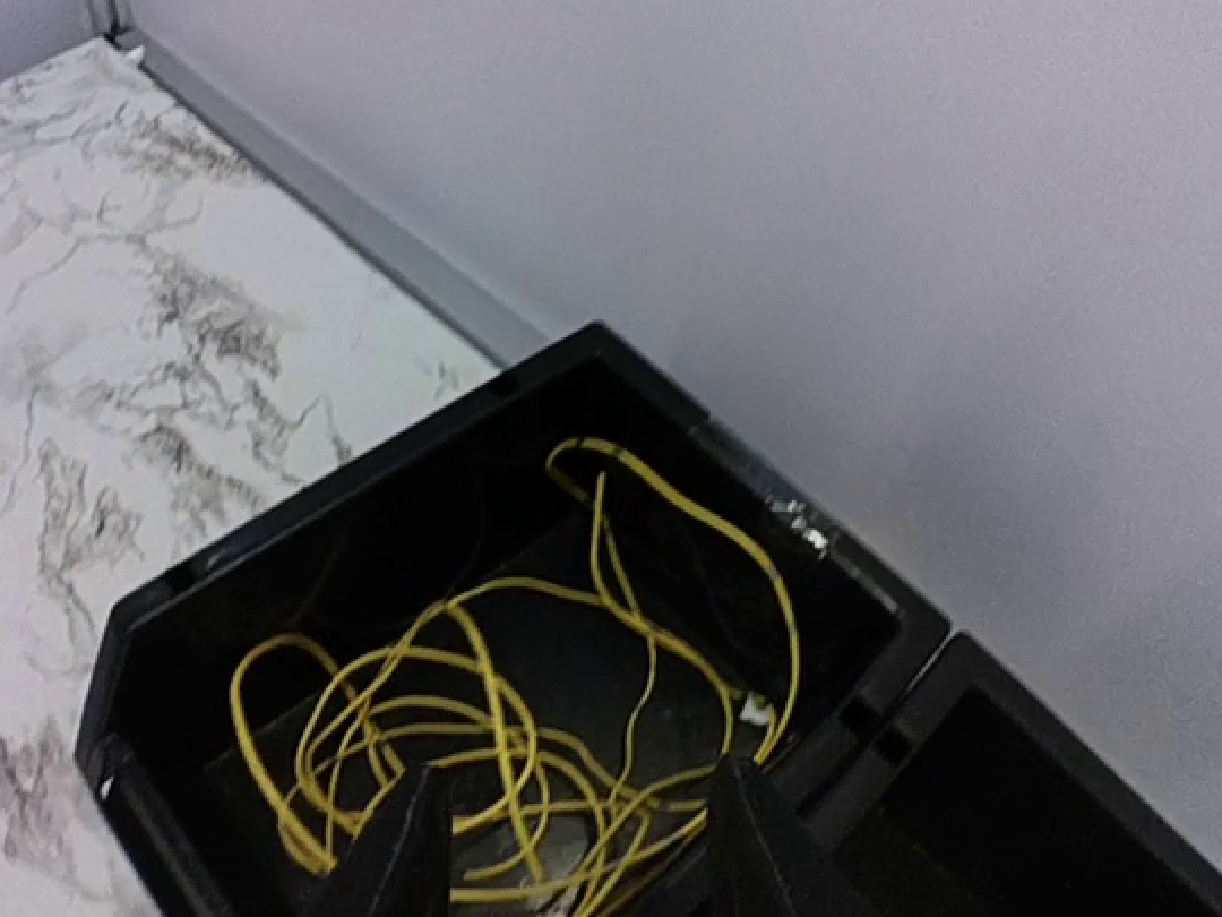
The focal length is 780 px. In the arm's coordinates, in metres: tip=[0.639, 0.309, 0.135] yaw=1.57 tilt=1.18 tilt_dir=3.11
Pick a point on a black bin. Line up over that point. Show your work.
Black bin: at (453, 506)
Spot straight below the gripper: (543, 890)
Error right in the image ≈ -0.026 m
Error up in the image ≈ 0.088 m
Image right, in the arm's axes = (cos(yaw), sin(yaw)) = (cos(1.57), sin(1.57)) = (0.001, 1.000)
Image up, in the arm's axes = (-sin(yaw), cos(yaw)) = (-1.000, 0.001)
Move = error right × image right + error up × image up = -0.026 × (0.001, 1.000) + 0.088 × (-1.000, 0.001) = (-0.088, -0.026) m
Target = tip + move = (0.639, 0.309) + (-0.088, -0.026) = (0.551, 0.283) m
Distance to move = √((-0.088)² + (-0.026)²) = 0.092 m
Lined up to begin with (within 0.02 m)? 0.092 ≥ 0.02, so no
